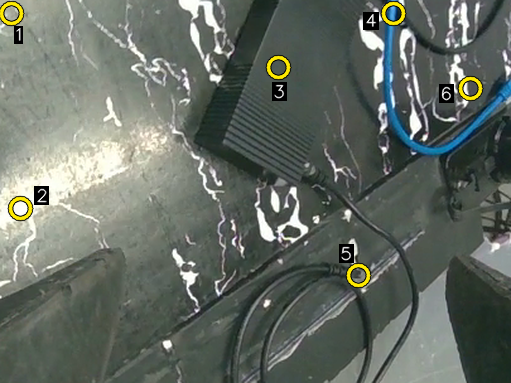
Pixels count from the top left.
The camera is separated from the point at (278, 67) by thirty-three centimetres.
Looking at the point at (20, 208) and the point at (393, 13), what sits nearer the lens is the point at (20, 208).
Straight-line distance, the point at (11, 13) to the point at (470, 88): forty centimetres.
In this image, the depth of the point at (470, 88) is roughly fifty-one centimetres.
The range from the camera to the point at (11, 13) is twenty-six centimetres.
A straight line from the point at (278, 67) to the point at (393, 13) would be twelve centimetres long.
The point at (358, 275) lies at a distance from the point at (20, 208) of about twenty-six centimetres.
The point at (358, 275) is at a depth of forty-three centimetres.
